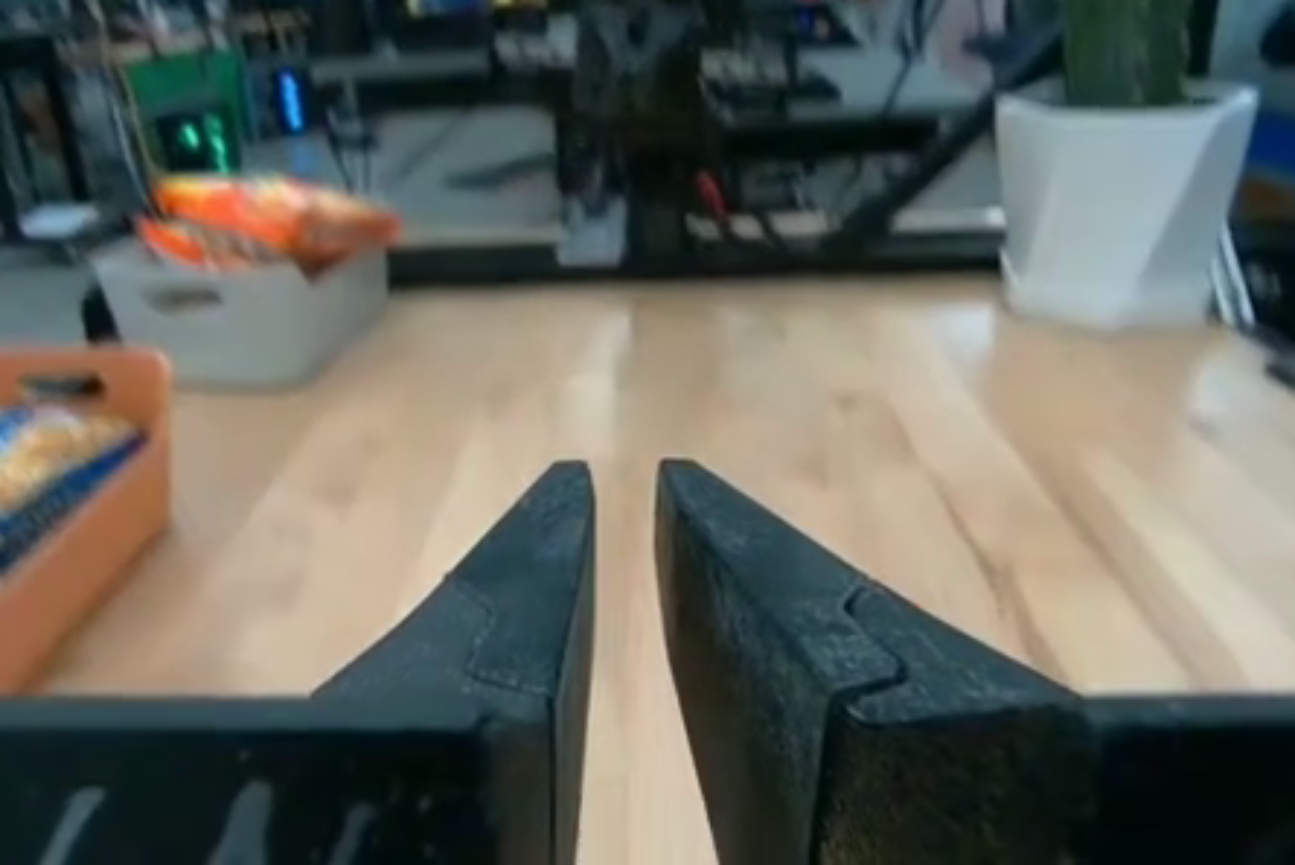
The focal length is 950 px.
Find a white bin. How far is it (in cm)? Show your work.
Pixel: (254, 327)
Opposite edges: (112, 310), (374, 322)
Apparent size = sqrt((374 - 112)^2 + (322 - 310)^2) = 262 px
True size: about 17.5 cm
Depth = focal length * true size / apparent size = 950 * 17.5 / 262 = 63.5 cm
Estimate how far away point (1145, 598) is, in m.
0.356
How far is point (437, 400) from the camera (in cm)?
56.8
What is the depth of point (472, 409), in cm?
55.6
